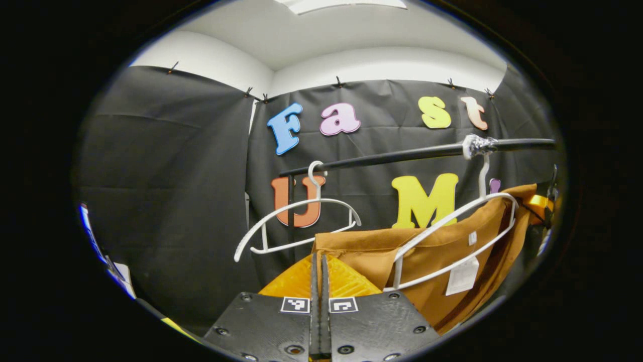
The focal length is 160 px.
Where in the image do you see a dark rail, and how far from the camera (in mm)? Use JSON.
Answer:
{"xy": [402, 155], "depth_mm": 196}

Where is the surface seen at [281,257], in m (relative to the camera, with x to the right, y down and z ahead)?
(-0.221, 0.460, 0.787)

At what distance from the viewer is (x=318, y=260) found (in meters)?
0.125

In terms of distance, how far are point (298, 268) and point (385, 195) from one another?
658mm

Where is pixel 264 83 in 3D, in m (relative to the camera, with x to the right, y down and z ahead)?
(-0.640, -1.291, 1.386)

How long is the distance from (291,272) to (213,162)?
787 mm

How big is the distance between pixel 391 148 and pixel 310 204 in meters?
0.486

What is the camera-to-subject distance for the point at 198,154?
595 millimetres

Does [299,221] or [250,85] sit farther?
[250,85]

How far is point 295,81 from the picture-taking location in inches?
52.62

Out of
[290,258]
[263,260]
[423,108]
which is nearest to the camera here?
[290,258]

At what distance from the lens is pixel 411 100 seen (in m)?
0.648

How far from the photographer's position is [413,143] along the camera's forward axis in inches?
25.11

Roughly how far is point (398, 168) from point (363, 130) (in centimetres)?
26.5

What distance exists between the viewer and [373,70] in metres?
1.067

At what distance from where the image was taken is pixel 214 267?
56.6cm

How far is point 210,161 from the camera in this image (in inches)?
25.57

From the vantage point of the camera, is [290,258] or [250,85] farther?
[250,85]

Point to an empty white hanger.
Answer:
(301, 203)

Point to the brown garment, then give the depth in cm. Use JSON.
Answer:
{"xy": [442, 261], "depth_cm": 13.6}
